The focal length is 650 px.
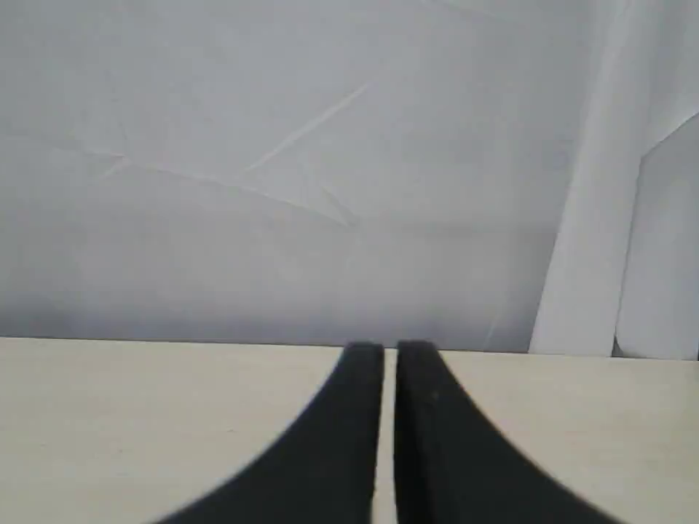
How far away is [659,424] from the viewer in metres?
0.616

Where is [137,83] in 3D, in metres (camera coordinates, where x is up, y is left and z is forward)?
(0.178, 0.209, 0.655)

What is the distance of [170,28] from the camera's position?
638 mm

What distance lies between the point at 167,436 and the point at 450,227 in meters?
0.360

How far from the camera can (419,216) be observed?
2.330ft

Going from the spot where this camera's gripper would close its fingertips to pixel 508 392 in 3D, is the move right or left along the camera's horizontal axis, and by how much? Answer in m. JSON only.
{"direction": "right", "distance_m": 0.151}

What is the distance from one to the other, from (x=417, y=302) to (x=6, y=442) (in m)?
0.418

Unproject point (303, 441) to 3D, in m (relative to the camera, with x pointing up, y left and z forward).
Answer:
(-0.022, 0.006, 0.081)

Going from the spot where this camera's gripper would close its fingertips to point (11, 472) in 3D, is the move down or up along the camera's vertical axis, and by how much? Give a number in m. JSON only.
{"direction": "down", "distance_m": 0.125}

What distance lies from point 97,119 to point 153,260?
0.156 m

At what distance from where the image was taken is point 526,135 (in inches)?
26.92

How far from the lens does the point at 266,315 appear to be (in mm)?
742

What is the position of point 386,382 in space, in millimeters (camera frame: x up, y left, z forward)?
(-20, -6, 110)

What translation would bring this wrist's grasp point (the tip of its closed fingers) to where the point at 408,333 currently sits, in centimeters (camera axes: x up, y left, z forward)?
(-6.0, -6.0, 63.4)

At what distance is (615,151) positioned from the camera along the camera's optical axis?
2.230ft

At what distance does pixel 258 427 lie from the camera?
21.89 inches

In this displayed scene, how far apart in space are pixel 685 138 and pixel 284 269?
0.455 meters

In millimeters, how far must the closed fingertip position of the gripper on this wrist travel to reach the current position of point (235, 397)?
505

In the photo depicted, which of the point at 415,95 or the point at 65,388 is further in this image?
the point at 415,95

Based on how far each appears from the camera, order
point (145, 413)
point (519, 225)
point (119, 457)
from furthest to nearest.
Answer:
point (519, 225), point (145, 413), point (119, 457)

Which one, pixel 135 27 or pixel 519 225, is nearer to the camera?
pixel 135 27

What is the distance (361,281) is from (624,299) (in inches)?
12.11

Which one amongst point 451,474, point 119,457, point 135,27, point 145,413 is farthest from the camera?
point 135,27

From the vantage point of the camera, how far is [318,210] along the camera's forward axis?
704mm

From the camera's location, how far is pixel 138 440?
527 mm

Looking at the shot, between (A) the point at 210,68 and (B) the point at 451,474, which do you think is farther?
(A) the point at 210,68

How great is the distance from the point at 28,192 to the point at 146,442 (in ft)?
1.039
